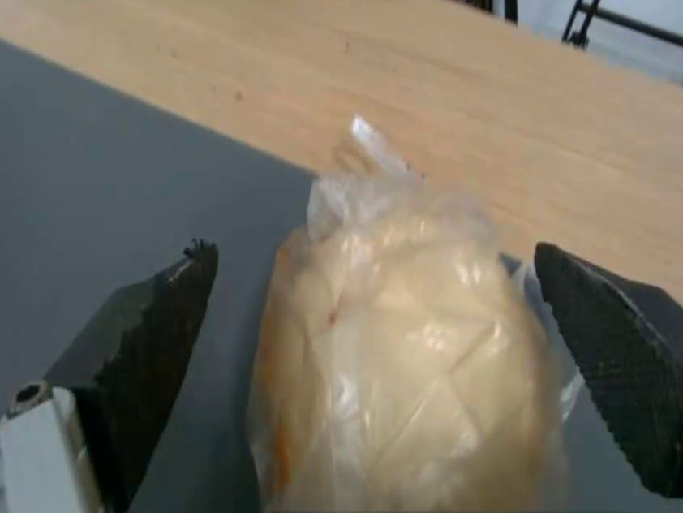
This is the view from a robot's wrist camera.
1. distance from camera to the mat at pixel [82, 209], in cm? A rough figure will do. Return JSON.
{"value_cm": 16}
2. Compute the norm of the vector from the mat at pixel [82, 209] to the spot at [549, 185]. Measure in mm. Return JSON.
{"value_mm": 226}
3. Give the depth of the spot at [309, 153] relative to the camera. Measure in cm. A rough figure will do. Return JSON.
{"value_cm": 20}
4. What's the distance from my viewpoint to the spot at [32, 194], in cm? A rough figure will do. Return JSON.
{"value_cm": 16}
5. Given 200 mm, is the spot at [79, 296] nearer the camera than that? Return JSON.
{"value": true}
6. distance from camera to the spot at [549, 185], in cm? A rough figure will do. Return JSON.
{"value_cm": 22}
